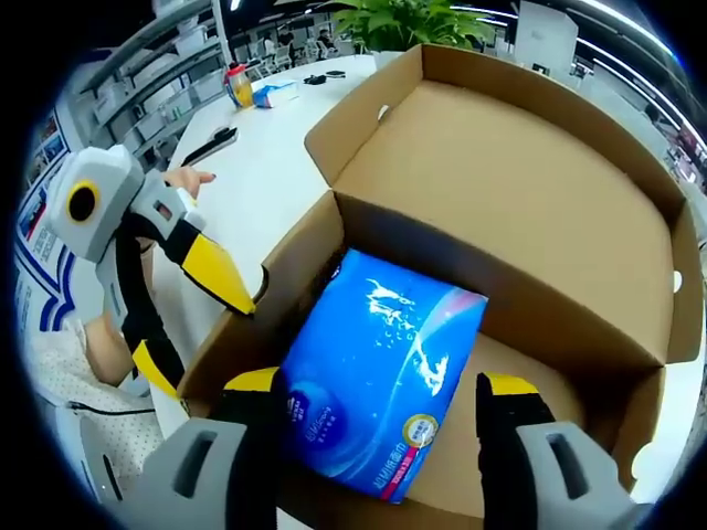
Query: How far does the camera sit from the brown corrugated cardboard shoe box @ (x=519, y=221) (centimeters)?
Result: 10.6 cm
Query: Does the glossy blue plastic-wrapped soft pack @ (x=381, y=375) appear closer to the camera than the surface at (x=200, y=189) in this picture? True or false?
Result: True
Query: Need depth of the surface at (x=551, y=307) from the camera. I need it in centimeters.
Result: 10.2 cm
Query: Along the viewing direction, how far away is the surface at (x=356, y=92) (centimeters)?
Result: 11.3 cm
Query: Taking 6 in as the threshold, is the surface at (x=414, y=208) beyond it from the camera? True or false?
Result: False
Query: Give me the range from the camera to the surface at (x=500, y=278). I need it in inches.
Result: 4.4 in
